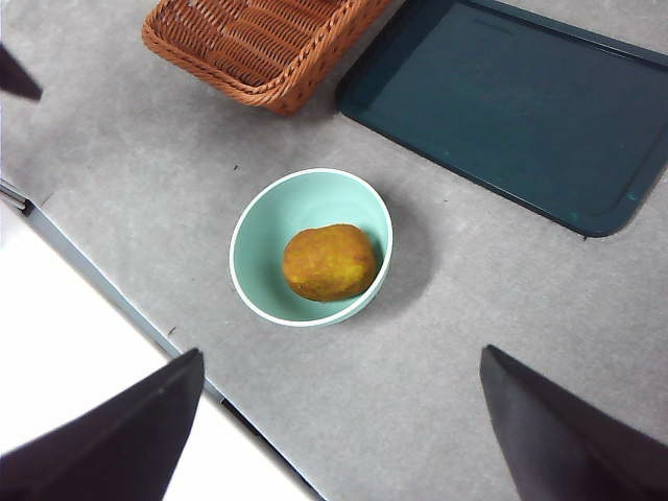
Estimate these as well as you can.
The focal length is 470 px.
Input: Estimate depth: the spot at (x=173, y=287).
A) 41 cm B) 19 cm
Output: A
Input: Estimate how far from the lens the basket at (x=252, y=43) is.
A) 84 cm B) 48 cm
Output: B
Input: Check: the golden fruit at (x=329, y=262) nearer than 50 cm to camera?
A) No B) Yes
Output: B
Input: What's the depth to the spot at (x=183, y=191)?
A) 367 cm B) 45 cm C) 90 cm D) 182 cm
Output: B
Input: Along the viewing direction, how far away is the spot at (x=645, y=102)?
A) 18 cm B) 36 cm
Output: B
Input: what is distance of the spot at (x=245, y=401) to the camera
A) 22 cm B) 13 cm C) 58 cm D) 36 cm
Output: D
